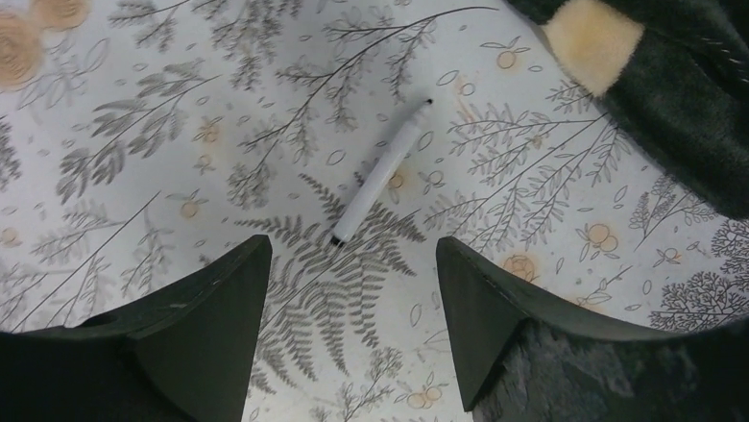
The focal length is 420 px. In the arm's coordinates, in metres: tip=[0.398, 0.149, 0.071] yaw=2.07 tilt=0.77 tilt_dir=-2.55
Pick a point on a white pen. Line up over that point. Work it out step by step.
White pen: at (350, 222)
Going straight down, the gripper lands at: (365, 219)
Gap right in the picture ≈ -0.008 m
Gap up in the picture ≈ -0.002 m
Picture right, in the arm's axes = (cos(yaw), sin(yaw)) = (cos(2.07), sin(2.07)) = (-0.479, 0.878)
Picture up, in the arm's axes = (-sin(yaw), cos(yaw)) = (-0.878, -0.479)
Move = gap right × picture right + gap up × picture up = -0.008 × (-0.479, 0.878) + (-0.002) × (-0.878, -0.479) = (0.006, -0.006) m
Goal = tip + move = (0.398, 0.149) + (0.006, -0.006) = (0.404, 0.143) m
Length of the move = √(0.006² + (-0.006)²) = 0.008 m
Lined up before the move (within 0.02 m)? 0.008 < 0.02, so yes
